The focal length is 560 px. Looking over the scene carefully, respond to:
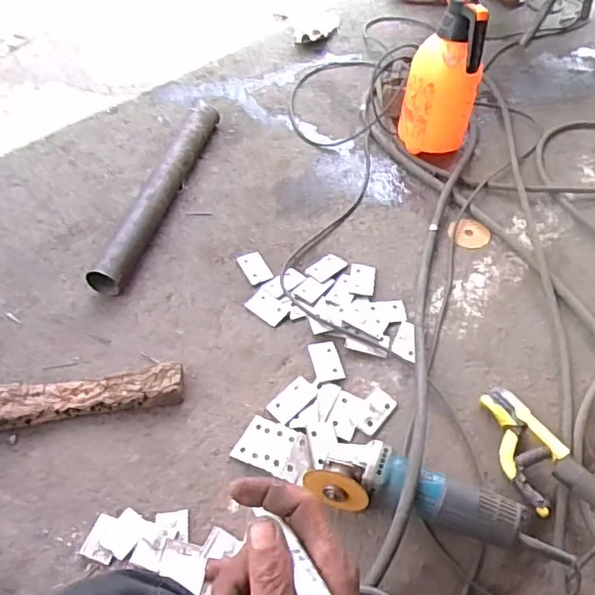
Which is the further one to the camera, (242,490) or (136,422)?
(136,422)

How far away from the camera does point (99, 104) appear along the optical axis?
136.6cm

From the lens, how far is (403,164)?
1.173 meters

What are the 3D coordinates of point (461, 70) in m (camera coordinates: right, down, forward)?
(0.300, -0.414, 1.026)

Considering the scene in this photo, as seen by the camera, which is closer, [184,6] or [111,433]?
[111,433]

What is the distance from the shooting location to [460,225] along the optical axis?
1.041 m

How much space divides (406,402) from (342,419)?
0.326 feet

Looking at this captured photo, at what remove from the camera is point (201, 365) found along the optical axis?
34.04 inches

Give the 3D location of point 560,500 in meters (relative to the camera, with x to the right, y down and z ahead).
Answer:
(0.351, 0.271, 0.750)

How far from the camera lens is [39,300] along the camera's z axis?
0.965 meters

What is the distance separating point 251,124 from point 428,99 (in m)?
0.413

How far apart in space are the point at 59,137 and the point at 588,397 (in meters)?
1.195

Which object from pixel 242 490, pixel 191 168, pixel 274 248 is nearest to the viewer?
pixel 242 490

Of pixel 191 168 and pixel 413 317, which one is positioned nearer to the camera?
pixel 413 317

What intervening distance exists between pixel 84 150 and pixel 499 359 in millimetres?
958

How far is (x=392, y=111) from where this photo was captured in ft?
4.063

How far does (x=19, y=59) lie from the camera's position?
1.532 metres

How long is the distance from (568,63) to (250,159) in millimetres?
875

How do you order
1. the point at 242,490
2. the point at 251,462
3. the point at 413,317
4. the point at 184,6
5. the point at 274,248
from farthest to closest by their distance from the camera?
the point at 184,6 > the point at 274,248 > the point at 413,317 > the point at 251,462 > the point at 242,490

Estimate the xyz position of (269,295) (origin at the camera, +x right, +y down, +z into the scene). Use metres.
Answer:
(-0.046, -0.004, 0.940)

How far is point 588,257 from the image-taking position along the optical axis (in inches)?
39.01

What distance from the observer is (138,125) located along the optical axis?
129.5 centimetres

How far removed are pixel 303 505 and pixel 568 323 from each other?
2.408 ft
